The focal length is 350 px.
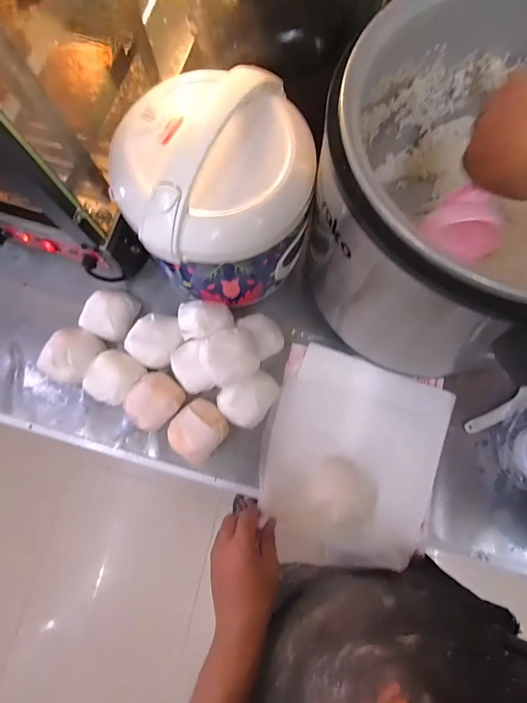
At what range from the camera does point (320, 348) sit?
1.867 feet

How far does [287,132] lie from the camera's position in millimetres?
405

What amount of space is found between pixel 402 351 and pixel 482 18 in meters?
0.396

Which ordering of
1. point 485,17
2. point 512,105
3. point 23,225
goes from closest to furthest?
1. point 512,105
2. point 485,17
3. point 23,225

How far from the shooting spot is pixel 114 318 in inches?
21.61

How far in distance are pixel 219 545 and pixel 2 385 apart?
1.445 feet

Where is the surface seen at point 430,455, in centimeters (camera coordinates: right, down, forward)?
(26.2, 16.4, 54.5)

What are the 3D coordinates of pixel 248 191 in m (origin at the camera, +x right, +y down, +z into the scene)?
(-0.017, -0.183, 0.398)

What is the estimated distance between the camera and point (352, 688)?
26.7 centimetres

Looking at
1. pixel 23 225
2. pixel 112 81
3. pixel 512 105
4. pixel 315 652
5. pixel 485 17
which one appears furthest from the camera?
pixel 23 225

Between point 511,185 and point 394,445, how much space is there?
383 millimetres

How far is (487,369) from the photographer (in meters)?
0.534

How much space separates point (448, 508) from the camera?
0.527 m

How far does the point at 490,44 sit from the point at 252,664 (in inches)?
28.15

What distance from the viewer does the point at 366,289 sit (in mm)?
531

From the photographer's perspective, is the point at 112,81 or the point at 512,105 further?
the point at 112,81

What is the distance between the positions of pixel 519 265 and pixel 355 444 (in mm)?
321

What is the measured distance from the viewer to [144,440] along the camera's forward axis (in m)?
0.552

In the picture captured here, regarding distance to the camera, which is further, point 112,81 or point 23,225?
point 23,225

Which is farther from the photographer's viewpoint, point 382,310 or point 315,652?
point 382,310

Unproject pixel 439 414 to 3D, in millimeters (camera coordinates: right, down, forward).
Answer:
(281, 100, 553)

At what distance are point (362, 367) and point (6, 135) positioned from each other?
50.6cm

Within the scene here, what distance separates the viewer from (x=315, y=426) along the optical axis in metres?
0.543
